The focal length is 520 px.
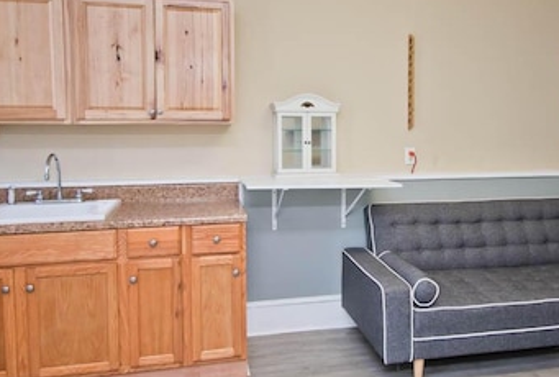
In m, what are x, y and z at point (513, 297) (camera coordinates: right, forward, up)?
(1.29, 2.75, -0.60)

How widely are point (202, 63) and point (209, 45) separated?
108mm

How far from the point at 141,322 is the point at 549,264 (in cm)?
262

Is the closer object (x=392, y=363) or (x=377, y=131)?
(x=392, y=363)

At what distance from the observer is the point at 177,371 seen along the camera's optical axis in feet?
9.31

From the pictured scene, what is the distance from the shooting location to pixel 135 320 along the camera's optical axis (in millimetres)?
2763

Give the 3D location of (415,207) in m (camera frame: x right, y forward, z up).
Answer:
(0.92, 3.41, -0.12)

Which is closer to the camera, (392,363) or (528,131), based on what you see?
(392,363)

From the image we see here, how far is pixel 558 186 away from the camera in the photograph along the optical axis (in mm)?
3703

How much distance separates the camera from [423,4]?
343 cm

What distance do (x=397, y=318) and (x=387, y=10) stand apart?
2.03 metres

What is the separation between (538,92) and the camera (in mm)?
3646

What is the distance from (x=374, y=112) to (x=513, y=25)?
1249 mm

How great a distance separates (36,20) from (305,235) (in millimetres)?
1967

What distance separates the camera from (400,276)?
2.85 m

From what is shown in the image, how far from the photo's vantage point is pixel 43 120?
2.89 metres

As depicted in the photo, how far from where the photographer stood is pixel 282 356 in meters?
3.14

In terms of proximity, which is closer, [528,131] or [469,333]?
[469,333]

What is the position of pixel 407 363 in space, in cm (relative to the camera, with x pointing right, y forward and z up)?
(74, 296, -99)

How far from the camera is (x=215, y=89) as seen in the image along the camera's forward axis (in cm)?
298

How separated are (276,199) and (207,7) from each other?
1231 mm
